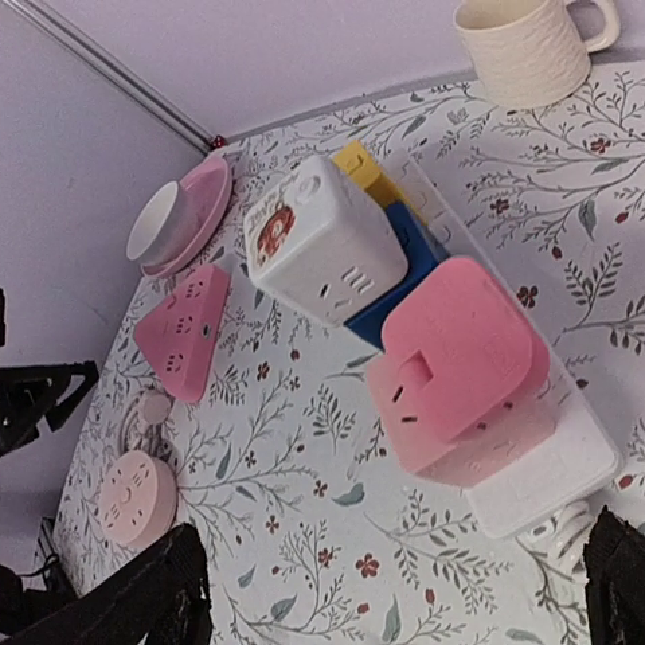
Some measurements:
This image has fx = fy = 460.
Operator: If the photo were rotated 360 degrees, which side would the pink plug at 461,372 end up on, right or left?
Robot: right
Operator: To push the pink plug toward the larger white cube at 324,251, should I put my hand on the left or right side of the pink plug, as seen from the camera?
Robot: right
